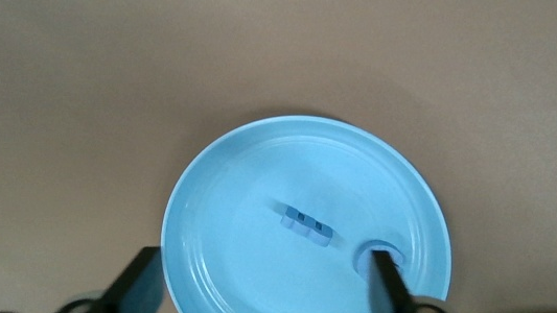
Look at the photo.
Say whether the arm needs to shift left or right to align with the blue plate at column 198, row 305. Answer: left
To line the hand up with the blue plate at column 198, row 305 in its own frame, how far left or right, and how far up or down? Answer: 0.059 metres to the left; 0.085 metres down
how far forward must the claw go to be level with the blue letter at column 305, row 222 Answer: ~0.119 metres
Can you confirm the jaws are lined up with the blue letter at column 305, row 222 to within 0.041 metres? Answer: yes
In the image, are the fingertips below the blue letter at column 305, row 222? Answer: yes
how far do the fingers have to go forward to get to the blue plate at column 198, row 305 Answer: ~0.126 metres
